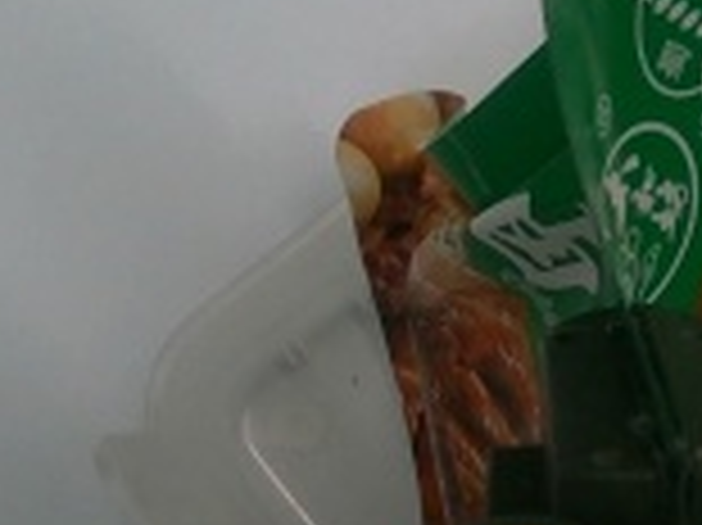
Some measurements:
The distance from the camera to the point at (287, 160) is 0.299 metres.
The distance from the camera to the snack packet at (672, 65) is 0.117 metres.
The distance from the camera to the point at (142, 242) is 0.295 metres.
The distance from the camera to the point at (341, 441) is 0.279 metres.
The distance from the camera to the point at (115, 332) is 0.290 metres.
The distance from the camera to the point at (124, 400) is 0.286 metres.
